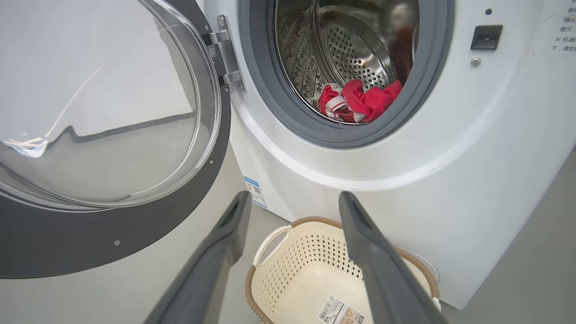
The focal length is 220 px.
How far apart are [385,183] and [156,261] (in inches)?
25.78

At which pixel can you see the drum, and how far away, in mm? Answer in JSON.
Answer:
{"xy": [360, 54], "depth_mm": 643}

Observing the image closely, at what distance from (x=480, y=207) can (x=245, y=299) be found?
0.482 m

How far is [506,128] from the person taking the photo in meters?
0.214

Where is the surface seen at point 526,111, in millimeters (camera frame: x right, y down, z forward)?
(227, -47, 197)

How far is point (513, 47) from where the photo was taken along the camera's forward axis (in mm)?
190

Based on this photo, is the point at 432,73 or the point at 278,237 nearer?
the point at 432,73

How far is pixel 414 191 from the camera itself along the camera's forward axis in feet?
1.062

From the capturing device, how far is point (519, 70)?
7.46 inches

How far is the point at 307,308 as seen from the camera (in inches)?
17.94

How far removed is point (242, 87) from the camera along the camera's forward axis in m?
0.484

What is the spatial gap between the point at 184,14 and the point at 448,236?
0.552 m

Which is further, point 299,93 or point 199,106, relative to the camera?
point 299,93

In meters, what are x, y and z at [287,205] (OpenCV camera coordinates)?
(0.001, 0.120, 0.603)

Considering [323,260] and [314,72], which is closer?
[323,260]

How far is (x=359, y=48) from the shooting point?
636 millimetres

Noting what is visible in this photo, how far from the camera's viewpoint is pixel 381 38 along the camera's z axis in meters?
0.594

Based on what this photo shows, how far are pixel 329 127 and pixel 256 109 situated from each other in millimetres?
174
